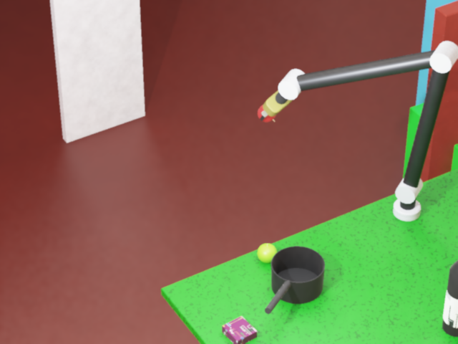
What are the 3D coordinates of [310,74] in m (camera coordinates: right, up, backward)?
(0.258, 0.308, -4.478)

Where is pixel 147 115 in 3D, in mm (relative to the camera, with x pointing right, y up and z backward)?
(-379, 260, -6515)

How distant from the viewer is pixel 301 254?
450.7 centimetres

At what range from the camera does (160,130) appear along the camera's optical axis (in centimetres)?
643.1

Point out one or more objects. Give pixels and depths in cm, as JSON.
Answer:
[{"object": "box", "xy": [239, 331], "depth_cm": 429.1}]

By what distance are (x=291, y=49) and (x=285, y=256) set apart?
8.476 ft

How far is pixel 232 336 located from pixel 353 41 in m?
3.006

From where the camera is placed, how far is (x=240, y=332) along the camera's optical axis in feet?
14.071

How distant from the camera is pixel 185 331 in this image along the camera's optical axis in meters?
5.438

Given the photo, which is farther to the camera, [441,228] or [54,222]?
[54,222]

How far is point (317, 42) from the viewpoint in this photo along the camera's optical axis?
6983 millimetres

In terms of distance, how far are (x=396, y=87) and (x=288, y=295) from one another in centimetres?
248.7

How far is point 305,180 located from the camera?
20.165 ft

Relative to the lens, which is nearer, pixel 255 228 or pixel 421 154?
pixel 421 154

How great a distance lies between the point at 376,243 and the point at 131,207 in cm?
164.0

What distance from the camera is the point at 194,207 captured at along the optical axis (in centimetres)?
600.9

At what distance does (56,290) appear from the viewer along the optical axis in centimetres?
561.4

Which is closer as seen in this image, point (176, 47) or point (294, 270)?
point (294, 270)
